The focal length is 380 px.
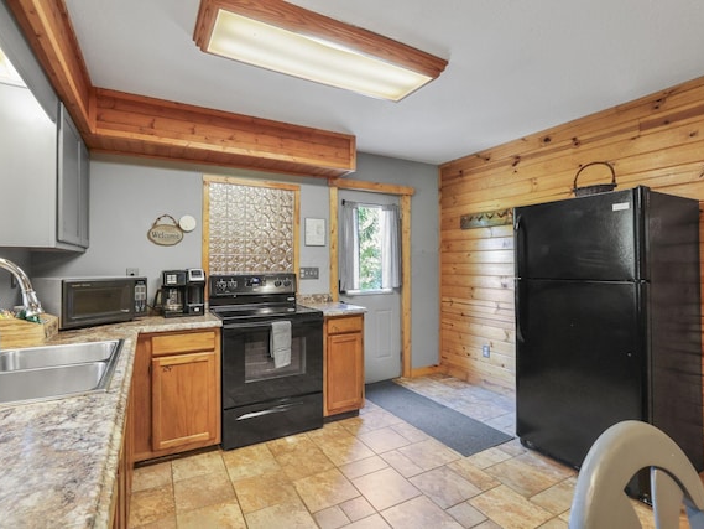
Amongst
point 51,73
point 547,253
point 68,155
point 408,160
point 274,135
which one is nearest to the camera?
point 51,73

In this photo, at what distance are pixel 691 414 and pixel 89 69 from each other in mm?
4162

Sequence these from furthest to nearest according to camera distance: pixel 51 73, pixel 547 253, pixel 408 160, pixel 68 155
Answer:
pixel 408 160 > pixel 547 253 > pixel 68 155 > pixel 51 73

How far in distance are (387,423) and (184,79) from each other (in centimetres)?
287

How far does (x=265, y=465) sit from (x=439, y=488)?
3.56 ft

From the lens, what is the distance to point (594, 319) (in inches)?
88.9

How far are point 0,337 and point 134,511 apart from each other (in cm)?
109

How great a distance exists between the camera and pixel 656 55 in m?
2.18

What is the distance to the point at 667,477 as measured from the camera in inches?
29.3

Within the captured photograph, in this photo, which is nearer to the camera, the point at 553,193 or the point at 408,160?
the point at 553,193

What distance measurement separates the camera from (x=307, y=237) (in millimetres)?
3633

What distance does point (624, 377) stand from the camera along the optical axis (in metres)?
2.13

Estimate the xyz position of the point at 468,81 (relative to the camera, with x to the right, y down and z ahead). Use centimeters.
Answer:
(75, -119, 247)

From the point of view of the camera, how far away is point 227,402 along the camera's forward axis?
2.59m

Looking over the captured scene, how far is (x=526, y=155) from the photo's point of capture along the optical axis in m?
3.54

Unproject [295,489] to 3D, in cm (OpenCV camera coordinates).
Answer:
(-33, 129, 216)

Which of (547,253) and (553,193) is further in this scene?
(553,193)

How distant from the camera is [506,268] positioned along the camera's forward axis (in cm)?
367

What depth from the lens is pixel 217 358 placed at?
8.43ft

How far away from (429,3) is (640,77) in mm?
1627

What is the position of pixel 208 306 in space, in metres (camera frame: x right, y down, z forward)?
(-1.16, 0.34, 3.02)

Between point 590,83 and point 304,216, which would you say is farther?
point 304,216

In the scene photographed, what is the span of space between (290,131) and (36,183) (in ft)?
5.97
